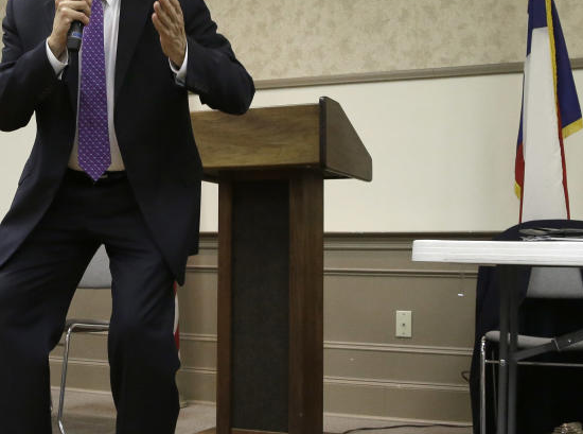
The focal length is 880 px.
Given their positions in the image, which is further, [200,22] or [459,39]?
[459,39]

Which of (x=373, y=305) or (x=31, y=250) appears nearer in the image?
(x=31, y=250)

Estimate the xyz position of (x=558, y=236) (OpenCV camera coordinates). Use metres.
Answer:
(0.64, 0.05, 2.10)

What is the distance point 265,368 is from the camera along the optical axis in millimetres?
2920

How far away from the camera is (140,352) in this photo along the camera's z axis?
210 cm

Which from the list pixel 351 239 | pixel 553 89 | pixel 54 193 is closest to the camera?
pixel 54 193

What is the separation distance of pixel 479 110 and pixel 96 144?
214 centimetres

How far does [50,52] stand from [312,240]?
1.16 metres

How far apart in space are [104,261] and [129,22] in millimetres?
1855

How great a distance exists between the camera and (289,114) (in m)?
2.71

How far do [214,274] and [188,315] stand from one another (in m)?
0.26

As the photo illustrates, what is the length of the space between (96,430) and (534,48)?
2.30m

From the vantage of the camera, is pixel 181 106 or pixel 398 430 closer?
pixel 181 106

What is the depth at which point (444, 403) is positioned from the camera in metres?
3.78

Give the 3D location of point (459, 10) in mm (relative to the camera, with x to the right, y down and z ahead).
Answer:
(745, -917, 3869)

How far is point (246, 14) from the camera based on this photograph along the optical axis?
14.2ft

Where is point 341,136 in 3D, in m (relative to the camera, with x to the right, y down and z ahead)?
(0.16, -0.26, 2.82)

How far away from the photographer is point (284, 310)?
9.52 feet

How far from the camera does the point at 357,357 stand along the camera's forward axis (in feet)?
13.1

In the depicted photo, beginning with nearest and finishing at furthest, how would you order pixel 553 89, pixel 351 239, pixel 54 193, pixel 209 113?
pixel 54 193
pixel 209 113
pixel 553 89
pixel 351 239

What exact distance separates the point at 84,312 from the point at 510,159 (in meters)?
2.39

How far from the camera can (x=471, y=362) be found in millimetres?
3686

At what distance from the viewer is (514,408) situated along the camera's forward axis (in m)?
2.18
